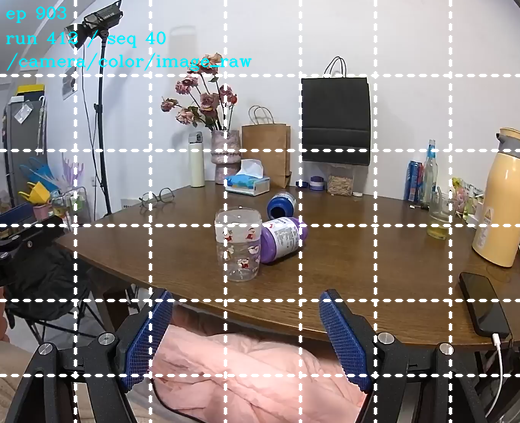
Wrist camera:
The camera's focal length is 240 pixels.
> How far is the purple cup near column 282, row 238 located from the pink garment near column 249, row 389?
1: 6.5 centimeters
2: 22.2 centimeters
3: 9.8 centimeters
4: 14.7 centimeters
2: 22.2 centimeters
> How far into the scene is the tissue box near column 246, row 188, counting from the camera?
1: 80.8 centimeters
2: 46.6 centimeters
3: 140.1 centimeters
1: 80.8 centimeters
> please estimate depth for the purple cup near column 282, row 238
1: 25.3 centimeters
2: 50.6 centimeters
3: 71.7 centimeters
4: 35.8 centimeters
4: 35.8 centimeters
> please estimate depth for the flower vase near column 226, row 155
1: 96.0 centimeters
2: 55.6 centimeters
1: 96.0 centimeters
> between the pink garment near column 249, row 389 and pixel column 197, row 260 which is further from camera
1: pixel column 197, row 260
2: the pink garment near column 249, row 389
1: pixel column 197, row 260
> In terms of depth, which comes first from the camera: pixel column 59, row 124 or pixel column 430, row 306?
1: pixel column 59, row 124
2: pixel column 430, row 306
2: pixel column 430, row 306
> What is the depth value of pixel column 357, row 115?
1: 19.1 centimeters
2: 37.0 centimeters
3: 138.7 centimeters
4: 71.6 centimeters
4: 71.6 centimeters
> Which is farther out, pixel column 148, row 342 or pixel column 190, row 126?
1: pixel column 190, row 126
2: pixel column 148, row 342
1: pixel column 190, row 126
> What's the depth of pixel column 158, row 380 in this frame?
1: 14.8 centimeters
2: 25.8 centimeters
2: 25.8 centimeters
